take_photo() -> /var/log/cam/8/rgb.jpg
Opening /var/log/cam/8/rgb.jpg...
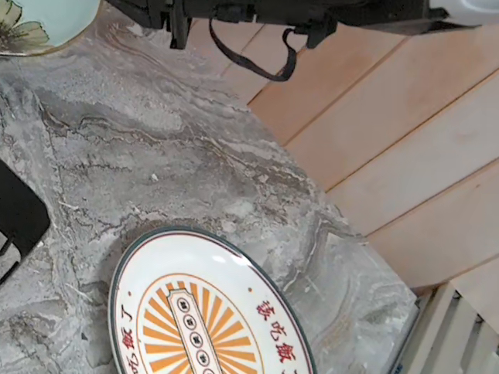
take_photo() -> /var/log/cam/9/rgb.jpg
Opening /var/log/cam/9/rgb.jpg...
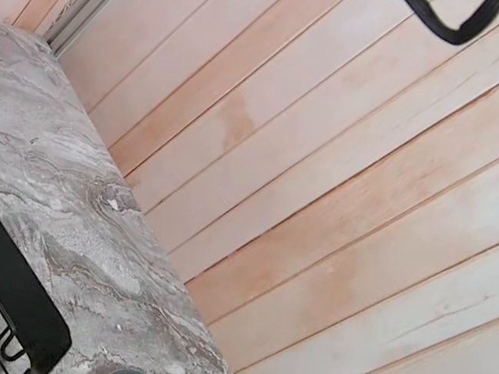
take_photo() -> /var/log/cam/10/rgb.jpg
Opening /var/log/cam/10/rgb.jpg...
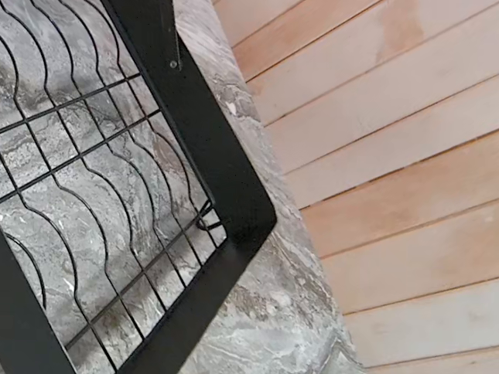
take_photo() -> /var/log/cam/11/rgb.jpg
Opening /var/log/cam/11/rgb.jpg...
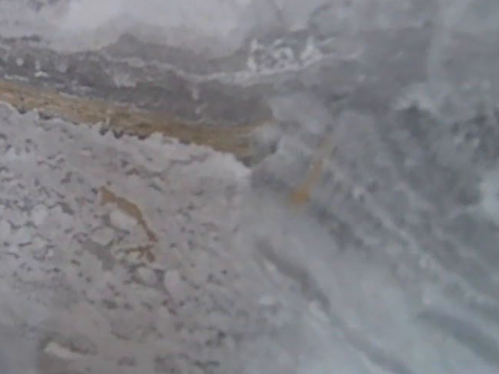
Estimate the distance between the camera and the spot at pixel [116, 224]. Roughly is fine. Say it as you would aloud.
One hundred one millimetres.
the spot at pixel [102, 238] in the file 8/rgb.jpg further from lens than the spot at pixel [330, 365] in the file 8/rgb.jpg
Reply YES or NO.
NO.
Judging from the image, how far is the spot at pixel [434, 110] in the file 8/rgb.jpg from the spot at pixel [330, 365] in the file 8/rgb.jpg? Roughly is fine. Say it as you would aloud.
Two hundred eighty millimetres.
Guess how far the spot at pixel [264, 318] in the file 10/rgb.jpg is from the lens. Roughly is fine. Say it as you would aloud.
Five hundred forty-nine millimetres.
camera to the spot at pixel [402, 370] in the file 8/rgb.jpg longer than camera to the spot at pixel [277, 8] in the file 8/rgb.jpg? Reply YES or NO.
YES.
